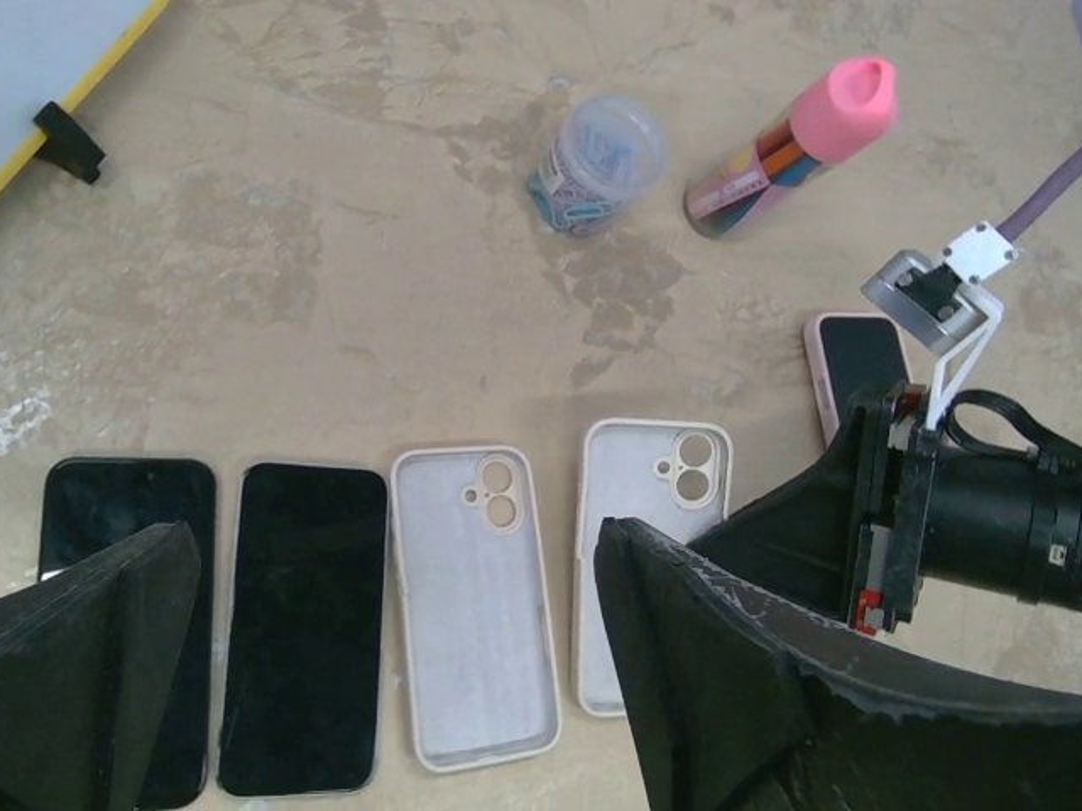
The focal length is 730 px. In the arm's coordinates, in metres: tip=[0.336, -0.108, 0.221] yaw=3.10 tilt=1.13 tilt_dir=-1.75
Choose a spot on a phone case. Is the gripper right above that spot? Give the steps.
Phone case: at (482, 685)
Where the gripper would land: (290, 579)
Offset right in the picture ≈ 0.096 m
Offset up in the picture ≈ -0.048 m
Picture right, in the arm's axes = (cos(yaw), sin(yaw)) = (cos(3.10), sin(3.10)) = (-0.999, 0.042)
Picture up, in the arm's axes = (-sin(yaw), cos(yaw)) = (-0.042, -0.999)
Move = offset right * picture right + offset up * picture up = 0.096 * (-0.999, 0.042) + (-0.048) * (-0.042, -0.999) = (-0.094, 0.052) m
New position = tip + move = (0.336, -0.108) + (-0.094, 0.052) = (0.242, -0.056) m
Distance to move = sqrt((-0.094)^2 + 0.052^2) = 0.107 m
Lined up (within 0.02 m)? 0.107 >= 0.02, so no
